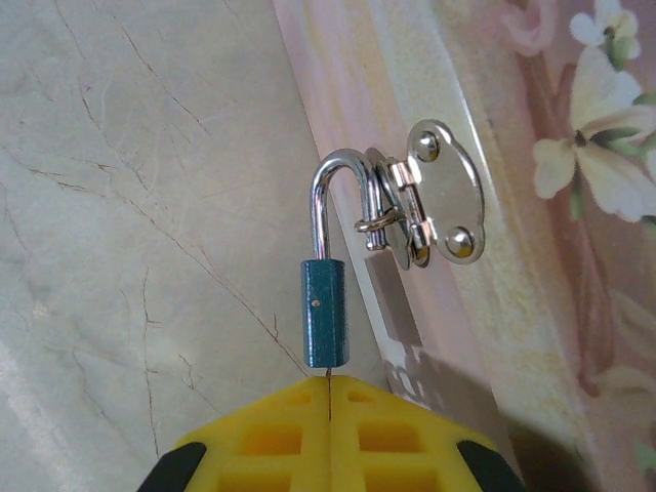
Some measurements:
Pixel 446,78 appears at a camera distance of 5.7 cm.
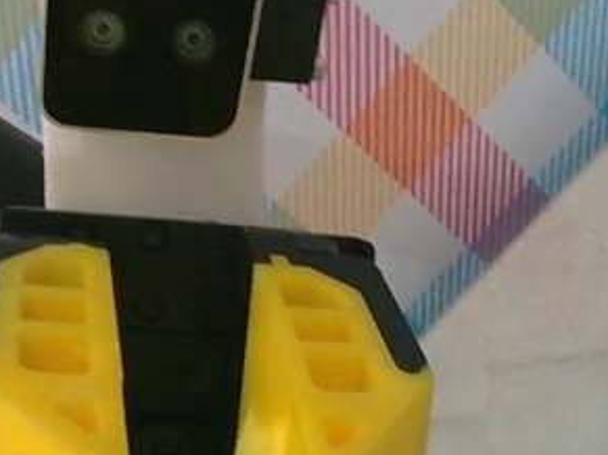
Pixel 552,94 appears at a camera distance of 78.5 cm.
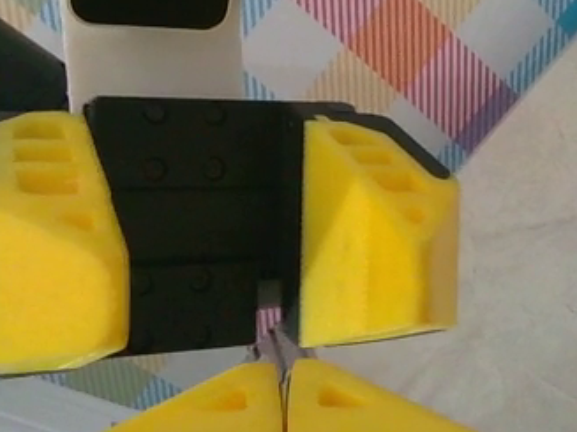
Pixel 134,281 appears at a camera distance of 17.8 cm.
